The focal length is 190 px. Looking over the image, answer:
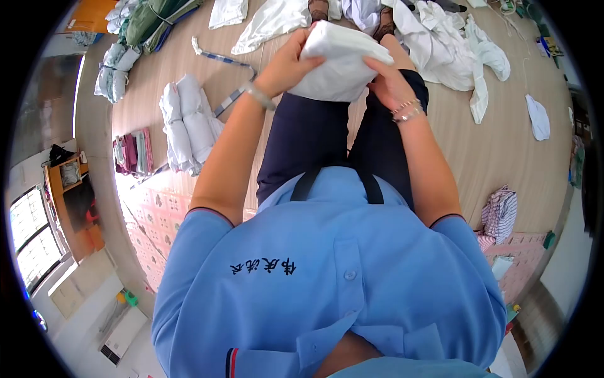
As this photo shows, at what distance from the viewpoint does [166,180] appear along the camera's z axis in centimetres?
87.9

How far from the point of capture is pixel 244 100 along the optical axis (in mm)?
261

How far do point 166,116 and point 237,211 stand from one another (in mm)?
610

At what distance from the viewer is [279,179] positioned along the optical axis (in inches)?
16.31

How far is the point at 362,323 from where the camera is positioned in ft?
0.424

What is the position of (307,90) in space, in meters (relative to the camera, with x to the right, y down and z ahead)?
(0.005, -0.180, 0.318)

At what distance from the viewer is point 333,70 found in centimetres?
28.2

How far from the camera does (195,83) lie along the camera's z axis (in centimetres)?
61.6

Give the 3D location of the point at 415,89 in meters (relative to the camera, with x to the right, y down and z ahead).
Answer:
(0.268, -0.239, 0.363)

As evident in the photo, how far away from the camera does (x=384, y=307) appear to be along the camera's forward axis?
136 millimetres

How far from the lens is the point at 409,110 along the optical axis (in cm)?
29.3

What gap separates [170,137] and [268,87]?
0.591m

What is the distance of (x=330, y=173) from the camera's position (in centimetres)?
34.8

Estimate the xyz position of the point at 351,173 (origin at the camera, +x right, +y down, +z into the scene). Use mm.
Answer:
(88, -29, 354)
